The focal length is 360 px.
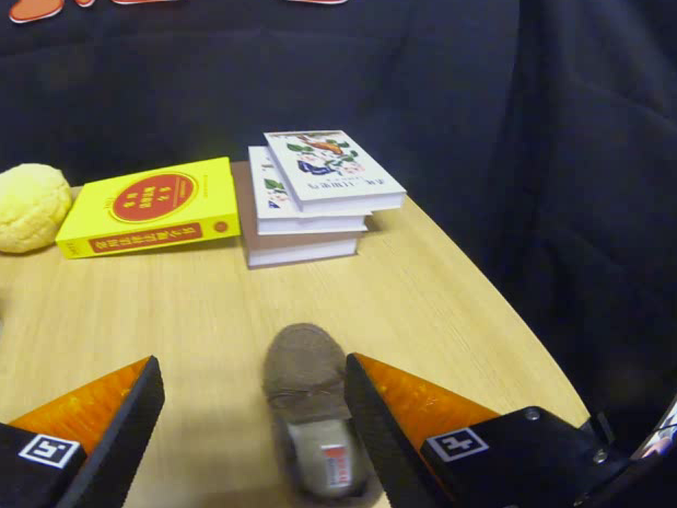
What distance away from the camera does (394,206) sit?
0.509 m

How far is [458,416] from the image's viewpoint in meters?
0.100

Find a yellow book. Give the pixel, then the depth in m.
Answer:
(150,209), 0.431 m

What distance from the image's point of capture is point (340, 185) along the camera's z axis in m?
0.475

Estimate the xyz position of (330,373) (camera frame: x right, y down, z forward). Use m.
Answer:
(-0.002, 0.109, 0.272)

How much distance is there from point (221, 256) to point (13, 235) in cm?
30.0

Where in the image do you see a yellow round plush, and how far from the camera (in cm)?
(21, 208), 33.0 cm

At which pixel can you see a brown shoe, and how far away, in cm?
(314, 423), 23.6 cm

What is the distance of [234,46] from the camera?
52.4 centimetres

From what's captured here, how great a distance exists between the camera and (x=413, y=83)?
0.701 m

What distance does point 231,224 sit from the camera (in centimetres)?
44.5

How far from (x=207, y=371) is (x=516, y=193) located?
818mm

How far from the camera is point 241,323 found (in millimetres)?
384

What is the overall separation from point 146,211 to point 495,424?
0.472 meters

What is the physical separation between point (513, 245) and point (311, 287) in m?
0.651

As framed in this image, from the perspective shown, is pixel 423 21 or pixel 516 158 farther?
pixel 516 158

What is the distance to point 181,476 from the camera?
223mm

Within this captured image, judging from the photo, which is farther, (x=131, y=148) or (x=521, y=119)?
(x=521, y=119)

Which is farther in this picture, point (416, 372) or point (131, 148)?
point (131, 148)

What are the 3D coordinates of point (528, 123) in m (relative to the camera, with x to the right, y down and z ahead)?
(0.473, -0.325, 0.714)
